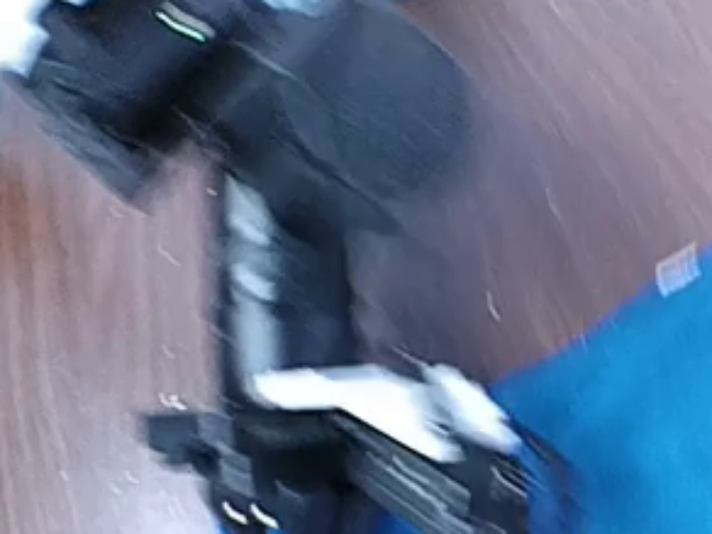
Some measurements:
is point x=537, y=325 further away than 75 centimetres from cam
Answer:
Nope
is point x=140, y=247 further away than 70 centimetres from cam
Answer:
Nope
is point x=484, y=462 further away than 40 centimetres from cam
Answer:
Nope
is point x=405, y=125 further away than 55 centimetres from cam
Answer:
Nope
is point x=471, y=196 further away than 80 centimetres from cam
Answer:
Nope
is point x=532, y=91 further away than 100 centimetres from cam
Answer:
Nope
